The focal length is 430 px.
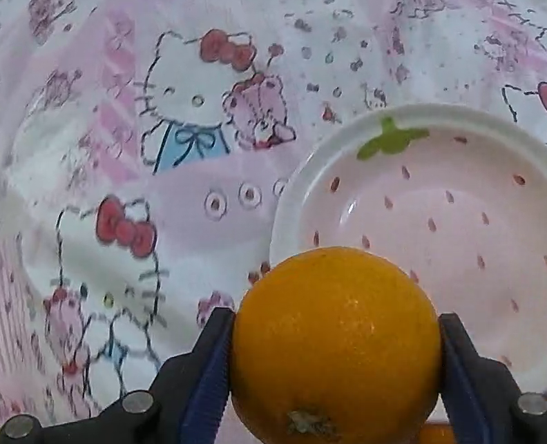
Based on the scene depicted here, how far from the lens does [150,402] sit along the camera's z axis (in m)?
0.08

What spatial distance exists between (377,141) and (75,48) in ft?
0.87

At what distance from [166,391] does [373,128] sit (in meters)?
0.23

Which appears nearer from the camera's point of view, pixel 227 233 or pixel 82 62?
pixel 227 233

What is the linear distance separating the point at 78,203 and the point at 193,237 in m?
0.09

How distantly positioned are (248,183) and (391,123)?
101 millimetres

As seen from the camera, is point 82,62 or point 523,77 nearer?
point 523,77

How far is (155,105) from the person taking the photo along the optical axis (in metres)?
0.30

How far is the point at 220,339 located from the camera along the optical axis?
10.3 centimetres

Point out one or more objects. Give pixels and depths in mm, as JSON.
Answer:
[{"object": "cartoon-cat bedsheet", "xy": [401, 12], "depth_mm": 300}]

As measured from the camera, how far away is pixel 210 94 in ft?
0.99

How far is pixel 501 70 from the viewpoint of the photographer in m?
0.28

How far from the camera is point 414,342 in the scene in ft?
0.31

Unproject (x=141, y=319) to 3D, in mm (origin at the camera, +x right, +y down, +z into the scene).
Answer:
(-80, 58, 242)

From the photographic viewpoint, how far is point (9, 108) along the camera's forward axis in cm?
31.5

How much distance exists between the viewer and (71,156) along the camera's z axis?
28.1 cm

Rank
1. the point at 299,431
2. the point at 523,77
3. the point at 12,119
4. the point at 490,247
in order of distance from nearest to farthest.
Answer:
the point at 299,431 → the point at 490,247 → the point at 523,77 → the point at 12,119

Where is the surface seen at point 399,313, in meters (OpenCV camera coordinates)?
(0.030, 0.022, 0.098)
